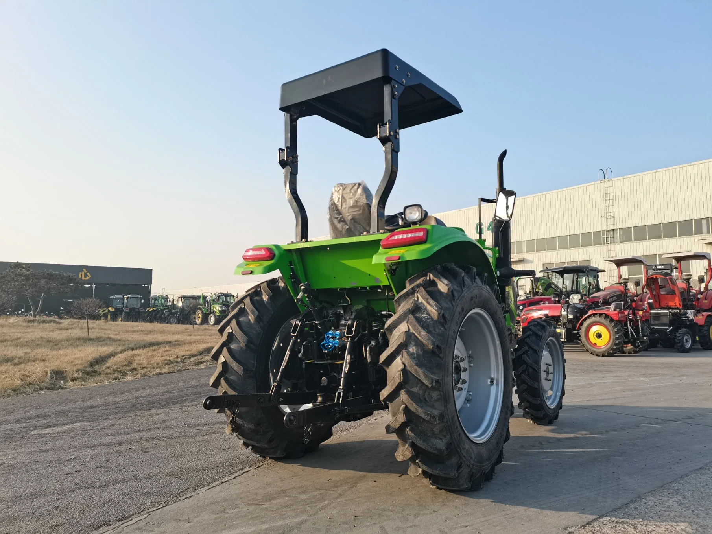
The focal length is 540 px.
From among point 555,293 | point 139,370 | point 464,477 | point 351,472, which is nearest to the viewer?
point 464,477

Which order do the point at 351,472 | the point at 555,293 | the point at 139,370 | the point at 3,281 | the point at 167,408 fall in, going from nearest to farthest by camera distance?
the point at 351,472
the point at 167,408
the point at 139,370
the point at 555,293
the point at 3,281

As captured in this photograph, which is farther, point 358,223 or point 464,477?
point 358,223

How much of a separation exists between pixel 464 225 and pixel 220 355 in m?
33.4

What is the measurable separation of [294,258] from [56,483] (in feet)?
7.70

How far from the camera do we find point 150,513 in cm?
324

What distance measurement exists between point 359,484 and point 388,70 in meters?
2.89

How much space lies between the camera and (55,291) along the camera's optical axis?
44.7 meters

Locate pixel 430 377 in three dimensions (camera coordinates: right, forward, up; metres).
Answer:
(0.44, 3.14, -0.65)

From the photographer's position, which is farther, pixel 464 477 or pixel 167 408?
pixel 167 408

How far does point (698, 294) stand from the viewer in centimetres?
1767

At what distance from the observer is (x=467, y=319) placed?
3.96 meters

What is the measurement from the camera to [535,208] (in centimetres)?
3297

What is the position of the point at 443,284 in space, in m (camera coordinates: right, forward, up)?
(0.56, 3.41, -0.11)

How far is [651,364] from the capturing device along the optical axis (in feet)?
39.2

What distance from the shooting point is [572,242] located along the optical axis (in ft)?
102

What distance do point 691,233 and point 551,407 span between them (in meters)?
25.2

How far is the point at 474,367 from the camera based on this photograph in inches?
162

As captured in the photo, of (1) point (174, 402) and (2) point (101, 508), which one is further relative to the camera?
(1) point (174, 402)

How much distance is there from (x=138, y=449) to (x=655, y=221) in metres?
28.7

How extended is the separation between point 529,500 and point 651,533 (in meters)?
0.70

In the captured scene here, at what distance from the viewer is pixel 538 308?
51.8 feet

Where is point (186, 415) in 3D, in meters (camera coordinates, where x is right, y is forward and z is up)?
(-2.02, 6.39, -1.77)
